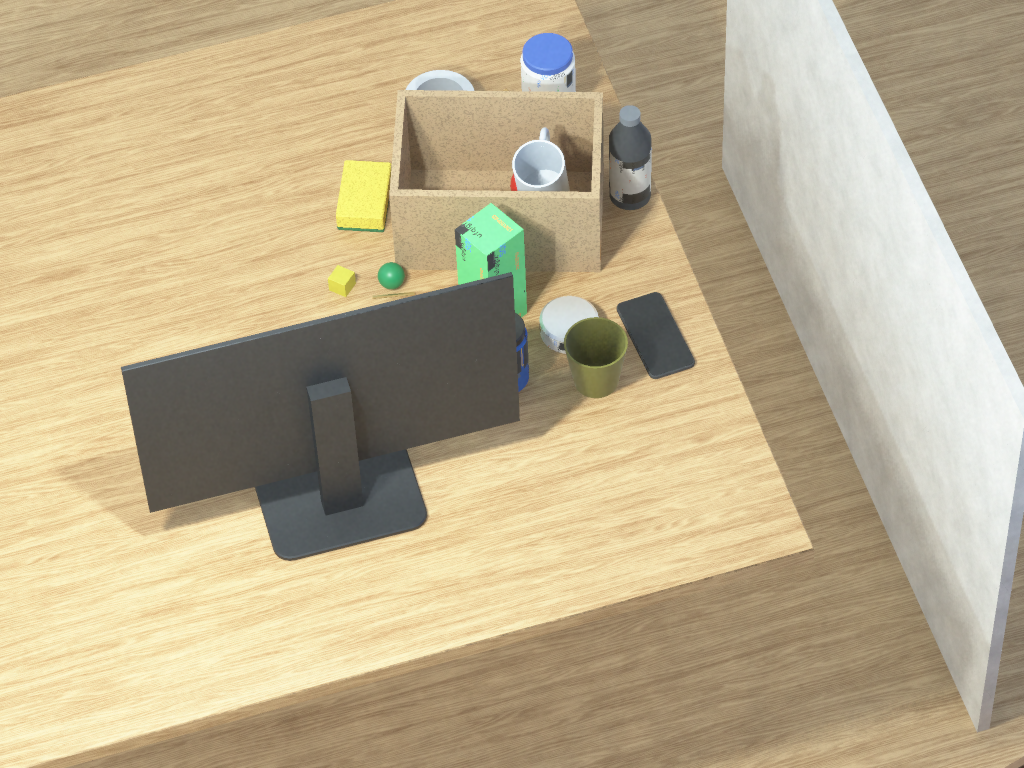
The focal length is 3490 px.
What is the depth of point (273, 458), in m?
4.759
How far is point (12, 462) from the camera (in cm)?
493.5
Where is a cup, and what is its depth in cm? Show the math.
Location: (595, 355)
Opposite edges: (596, 317), (596, 397)
Size in the image = 397 - 317 = 80 px
Actual size: about 11.3 cm
Distance = focal length * actual size / size in the image = 3490 * 11.3 / 80 = 493.0 cm
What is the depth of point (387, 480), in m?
4.886
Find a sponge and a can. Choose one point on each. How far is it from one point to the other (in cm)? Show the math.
Sponge: at (364, 196), depth: about 516.1 cm
Can: at (562, 319), depth: about 501.3 cm
Gap across the image: about 34.4 cm
Depth gap = 516.1 - 501.3 = 14.8 cm
Straight-line distance = sqrt(gap across the image^2 + depth gap^2) = sqrt(34.4^2 + 14.8^2) = 37.4 cm
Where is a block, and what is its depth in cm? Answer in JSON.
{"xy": [341, 281], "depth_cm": 507.4}
